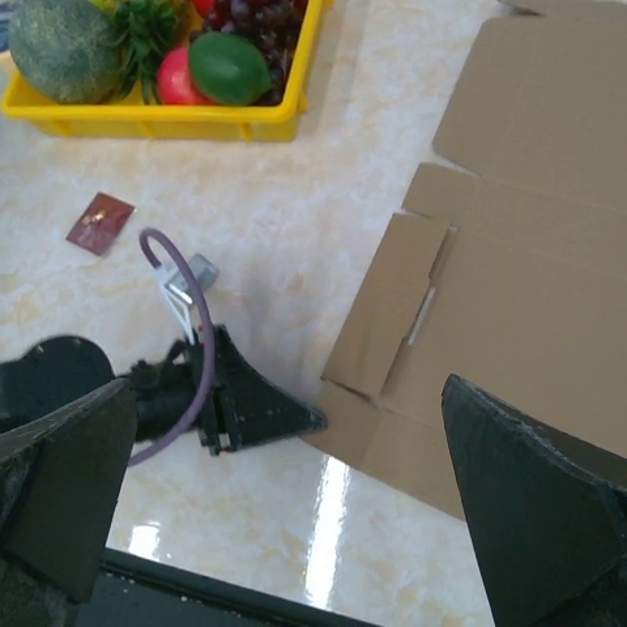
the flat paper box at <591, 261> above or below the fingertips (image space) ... above
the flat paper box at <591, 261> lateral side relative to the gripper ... right
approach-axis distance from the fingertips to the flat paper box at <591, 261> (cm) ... 24.3
